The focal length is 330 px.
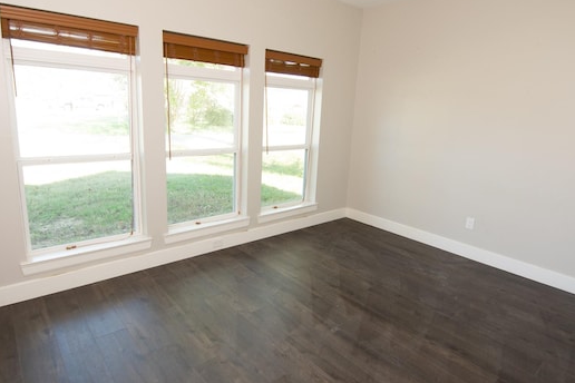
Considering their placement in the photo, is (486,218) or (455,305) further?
(486,218)

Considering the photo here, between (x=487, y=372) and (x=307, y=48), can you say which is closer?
(x=487, y=372)

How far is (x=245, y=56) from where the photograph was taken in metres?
3.25

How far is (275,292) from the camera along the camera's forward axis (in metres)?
2.76

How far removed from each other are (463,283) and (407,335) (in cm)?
110

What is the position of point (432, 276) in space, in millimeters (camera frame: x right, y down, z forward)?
(1364, 793, 3191)

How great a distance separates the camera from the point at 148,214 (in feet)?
9.63

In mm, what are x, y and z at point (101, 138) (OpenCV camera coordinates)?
(-1512, -435, 2675)

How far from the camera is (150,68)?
105 inches

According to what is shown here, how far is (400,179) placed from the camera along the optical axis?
4103 millimetres

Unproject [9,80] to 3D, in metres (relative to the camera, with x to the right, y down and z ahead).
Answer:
(-1.89, -0.76, 2.20)

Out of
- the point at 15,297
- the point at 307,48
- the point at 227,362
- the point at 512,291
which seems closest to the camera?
the point at 227,362

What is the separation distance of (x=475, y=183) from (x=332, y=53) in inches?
85.3

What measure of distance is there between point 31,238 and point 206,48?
2.09 meters

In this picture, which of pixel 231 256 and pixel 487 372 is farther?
pixel 231 256

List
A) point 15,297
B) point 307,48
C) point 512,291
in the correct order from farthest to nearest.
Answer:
point 307,48, point 512,291, point 15,297

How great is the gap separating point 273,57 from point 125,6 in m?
1.49

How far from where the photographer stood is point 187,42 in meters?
2.82

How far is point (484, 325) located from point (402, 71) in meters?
2.77

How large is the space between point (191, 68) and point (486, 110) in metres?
2.90

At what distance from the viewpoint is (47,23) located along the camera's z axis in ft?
7.23

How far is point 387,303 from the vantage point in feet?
8.89

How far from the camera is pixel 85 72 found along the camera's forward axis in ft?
8.17
